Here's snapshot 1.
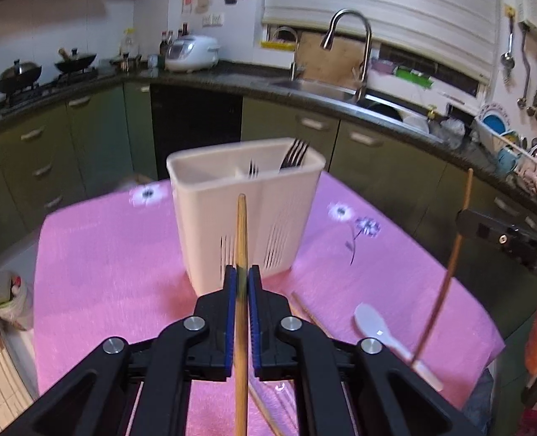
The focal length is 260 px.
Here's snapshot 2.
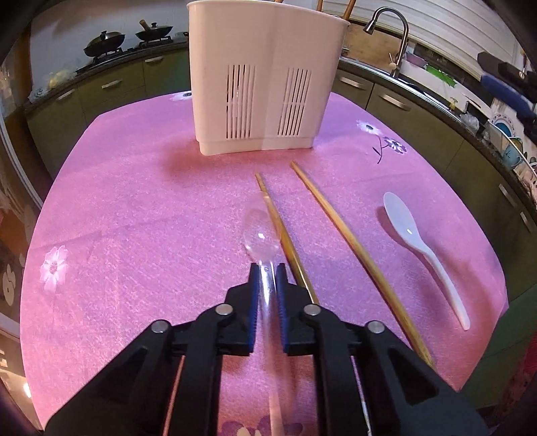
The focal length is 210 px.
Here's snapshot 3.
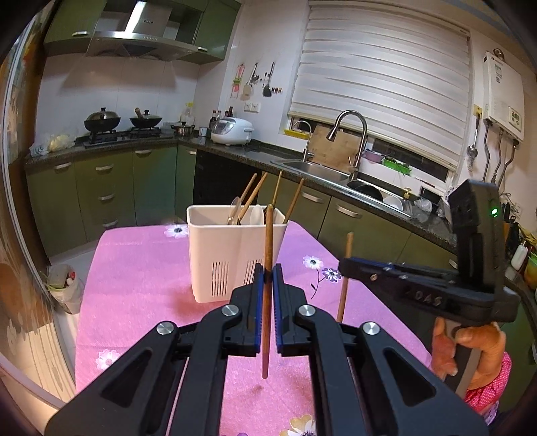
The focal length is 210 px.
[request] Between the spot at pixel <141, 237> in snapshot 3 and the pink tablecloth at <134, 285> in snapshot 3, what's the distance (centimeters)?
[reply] The real-world distance between the spot at pixel <141, 237> in snapshot 3 and the pink tablecloth at <134, 285> in snapshot 3 is approximately 16.6 centimeters.
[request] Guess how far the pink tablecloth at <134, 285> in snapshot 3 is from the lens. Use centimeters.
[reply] Along the camera's viewing axis, the pink tablecloth at <134, 285> in snapshot 3 is 31.1 centimeters out.
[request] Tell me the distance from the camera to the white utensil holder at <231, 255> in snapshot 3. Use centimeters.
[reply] The white utensil holder at <231, 255> in snapshot 3 is at a depth of 28.8 centimeters.
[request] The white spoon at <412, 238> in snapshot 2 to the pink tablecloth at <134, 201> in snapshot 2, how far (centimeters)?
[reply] The straight-line distance between the white spoon at <412, 238> in snapshot 2 and the pink tablecloth at <134, 201> in snapshot 2 is 25.4 centimeters.
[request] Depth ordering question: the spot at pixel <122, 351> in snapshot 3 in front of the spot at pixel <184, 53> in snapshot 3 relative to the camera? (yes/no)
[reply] yes
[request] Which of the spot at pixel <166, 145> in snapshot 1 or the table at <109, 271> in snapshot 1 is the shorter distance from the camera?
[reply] Of the spot at pixel <166, 145> in snapshot 1 and the table at <109, 271> in snapshot 1, the camera is closer to the table at <109, 271> in snapshot 1.
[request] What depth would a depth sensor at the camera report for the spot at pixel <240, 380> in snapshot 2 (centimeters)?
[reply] The spot at pixel <240, 380> in snapshot 2 appears at a camera distance of 8.7 centimeters.
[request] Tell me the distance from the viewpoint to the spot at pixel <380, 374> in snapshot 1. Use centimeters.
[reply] Seen from the camera, the spot at pixel <380, 374> in snapshot 1 lies at a depth of 5.7 centimeters.
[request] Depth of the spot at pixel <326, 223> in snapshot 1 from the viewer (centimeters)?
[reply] Relative to the camera, the spot at pixel <326, 223> in snapshot 1 sits at a depth of 42.7 centimeters.
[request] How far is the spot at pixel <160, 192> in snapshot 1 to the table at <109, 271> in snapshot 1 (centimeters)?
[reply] Between the spot at pixel <160, 192> in snapshot 1 and the table at <109, 271> in snapshot 1, the distance is 19.4 centimeters.
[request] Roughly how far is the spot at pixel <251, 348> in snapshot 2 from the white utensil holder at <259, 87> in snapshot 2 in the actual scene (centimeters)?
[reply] The distance separating the spot at pixel <251, 348> in snapshot 2 and the white utensil holder at <259, 87> in snapshot 2 is roughly 18.7 centimeters.
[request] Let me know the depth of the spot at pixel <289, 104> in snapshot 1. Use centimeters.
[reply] The depth of the spot at pixel <289, 104> in snapshot 1 is 87.9 centimeters.
